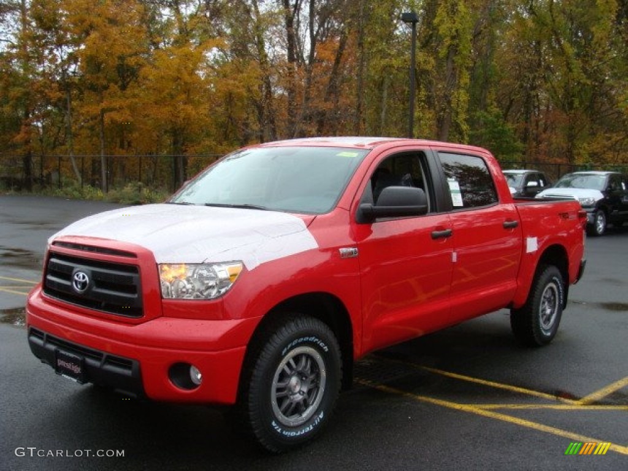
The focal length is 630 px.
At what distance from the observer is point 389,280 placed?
4.40m

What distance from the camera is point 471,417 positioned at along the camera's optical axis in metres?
4.46

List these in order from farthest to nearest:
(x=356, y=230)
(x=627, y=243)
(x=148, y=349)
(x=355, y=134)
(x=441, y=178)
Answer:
(x=355, y=134) > (x=627, y=243) > (x=441, y=178) > (x=356, y=230) > (x=148, y=349)

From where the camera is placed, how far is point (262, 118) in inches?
1326

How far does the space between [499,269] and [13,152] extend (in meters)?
34.7

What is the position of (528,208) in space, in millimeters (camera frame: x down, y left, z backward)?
(-255, -2055, -6035)

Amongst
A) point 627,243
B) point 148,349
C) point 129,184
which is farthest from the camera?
point 129,184

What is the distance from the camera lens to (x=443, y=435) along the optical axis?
4121 mm

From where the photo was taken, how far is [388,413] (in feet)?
14.7

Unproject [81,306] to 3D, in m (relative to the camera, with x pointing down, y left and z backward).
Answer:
(0.42, 1.38, -3.76)

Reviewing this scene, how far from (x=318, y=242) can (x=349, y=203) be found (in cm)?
47

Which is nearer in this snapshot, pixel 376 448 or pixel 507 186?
pixel 376 448

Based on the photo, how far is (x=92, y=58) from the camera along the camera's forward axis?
29359mm

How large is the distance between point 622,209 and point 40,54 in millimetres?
26343

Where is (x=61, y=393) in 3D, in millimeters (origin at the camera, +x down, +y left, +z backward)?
(1176, 1885, -4703)

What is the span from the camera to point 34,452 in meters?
3.74

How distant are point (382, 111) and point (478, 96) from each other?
14.7 metres

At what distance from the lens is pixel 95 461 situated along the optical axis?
12.0ft

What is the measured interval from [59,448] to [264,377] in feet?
4.48

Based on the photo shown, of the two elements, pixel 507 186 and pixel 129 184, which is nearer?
pixel 507 186

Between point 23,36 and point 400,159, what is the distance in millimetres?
30194

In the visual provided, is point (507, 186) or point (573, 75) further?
point (573, 75)

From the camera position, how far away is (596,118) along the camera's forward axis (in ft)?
122
